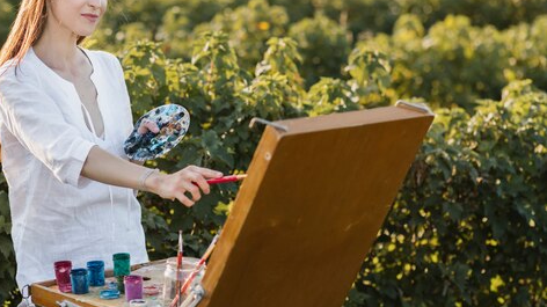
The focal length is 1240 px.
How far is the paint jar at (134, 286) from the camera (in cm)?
314.3
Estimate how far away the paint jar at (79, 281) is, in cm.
321.9
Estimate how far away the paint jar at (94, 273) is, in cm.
329.3
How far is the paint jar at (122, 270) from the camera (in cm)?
332.0
